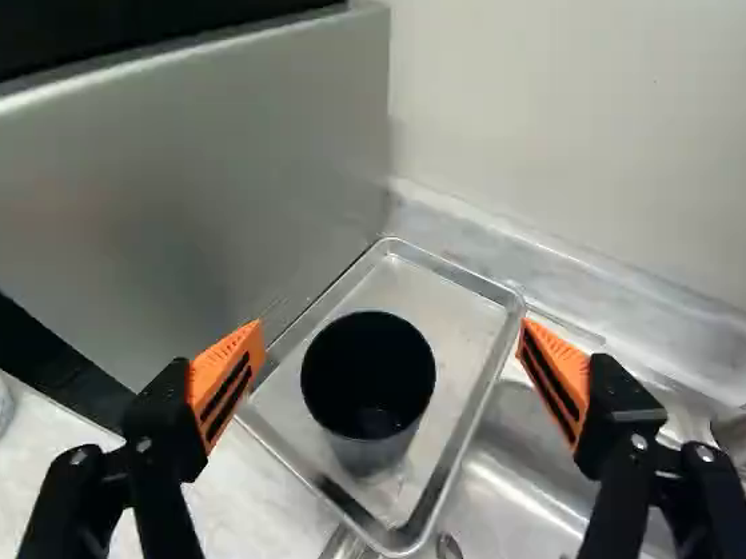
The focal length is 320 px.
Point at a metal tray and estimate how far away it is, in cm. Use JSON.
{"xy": [466, 315], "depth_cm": 44.3}
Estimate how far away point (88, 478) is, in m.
0.095
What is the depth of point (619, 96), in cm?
30.4
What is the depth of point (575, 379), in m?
0.127
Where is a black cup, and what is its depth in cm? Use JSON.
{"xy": [368, 366], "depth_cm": 28.5}
